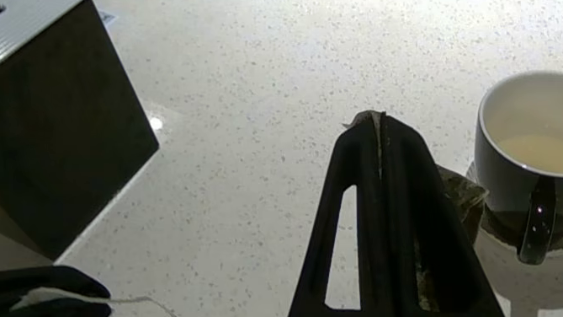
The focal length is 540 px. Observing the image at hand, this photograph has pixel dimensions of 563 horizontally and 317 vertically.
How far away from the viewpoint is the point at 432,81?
1.601 feet

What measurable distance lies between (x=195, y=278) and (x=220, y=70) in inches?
9.12

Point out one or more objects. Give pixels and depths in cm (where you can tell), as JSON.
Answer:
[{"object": "little pale water", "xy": [548, 153]}, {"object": "cup", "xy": [555, 190], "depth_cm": 29.4}]

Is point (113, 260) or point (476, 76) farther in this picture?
point (476, 76)

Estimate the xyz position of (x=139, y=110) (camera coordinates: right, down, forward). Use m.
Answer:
(-0.118, -0.039, 0.457)

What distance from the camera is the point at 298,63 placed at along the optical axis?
21.16 inches

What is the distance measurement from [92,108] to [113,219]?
94 mm

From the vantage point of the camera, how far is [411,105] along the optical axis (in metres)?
0.47

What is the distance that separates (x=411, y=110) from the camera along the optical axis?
1.540 feet

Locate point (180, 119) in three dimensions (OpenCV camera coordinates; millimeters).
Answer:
(-95, -36, 515)

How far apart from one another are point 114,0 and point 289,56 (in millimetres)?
267

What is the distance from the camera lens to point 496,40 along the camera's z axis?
1.668 feet

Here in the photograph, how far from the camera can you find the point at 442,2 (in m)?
0.56

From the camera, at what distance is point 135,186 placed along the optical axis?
471 millimetres

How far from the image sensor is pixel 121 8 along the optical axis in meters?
0.67

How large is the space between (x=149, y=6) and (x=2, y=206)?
1.155ft

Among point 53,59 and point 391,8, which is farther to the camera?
point 391,8

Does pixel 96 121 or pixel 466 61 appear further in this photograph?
pixel 466 61
